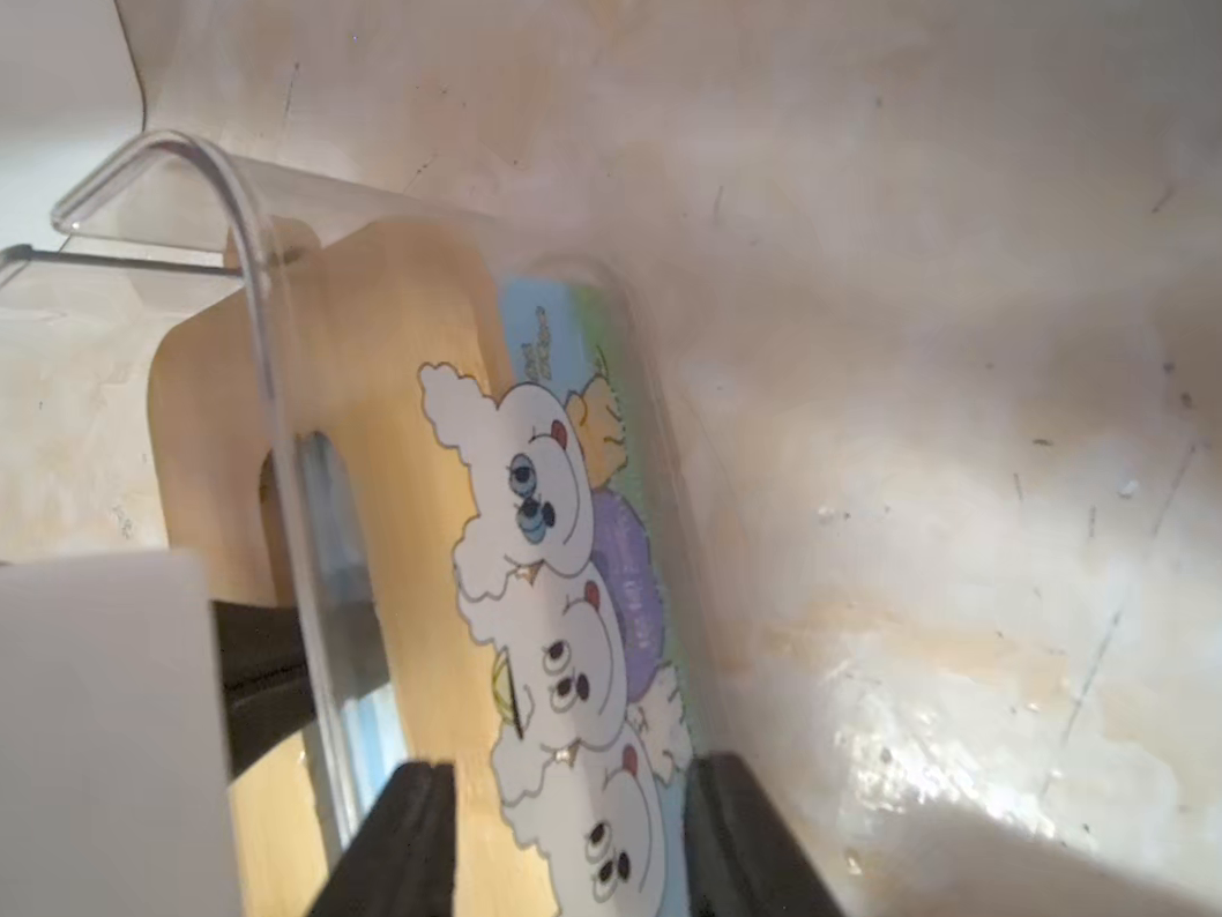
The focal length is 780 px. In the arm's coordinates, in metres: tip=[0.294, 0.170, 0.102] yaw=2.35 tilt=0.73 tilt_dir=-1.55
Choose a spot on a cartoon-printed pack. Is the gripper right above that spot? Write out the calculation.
Cartoon-printed pack: at (569, 610)
Where the gripper would land: (793, 624)
Error right in the picture ~ -0.021 m
Error up in the picture ~ 0.013 m
Picture right, in the arm's axes = (cos(yaw), sin(yaw)) = (cos(2.35), sin(2.35)) = (-0.703, 0.711)
Picture up, in the arm's axes = (-sin(yaw), cos(yaw)) = (-0.711, -0.703)
Move = error right * picture right + error up * picture up = -0.021 * (-0.703, 0.711) + 0.013 * (-0.711, -0.703) = (0.006, -0.024) m
Goal = tip + move = (0.294, 0.170) + (0.006, -0.024) = (0.300, 0.146) m
Distance to move = sqrt(0.006**2 + (-0.024)**2) = 0.025 m
Lined up (within 0.02 m)? 0.025 >= 0.02, so no
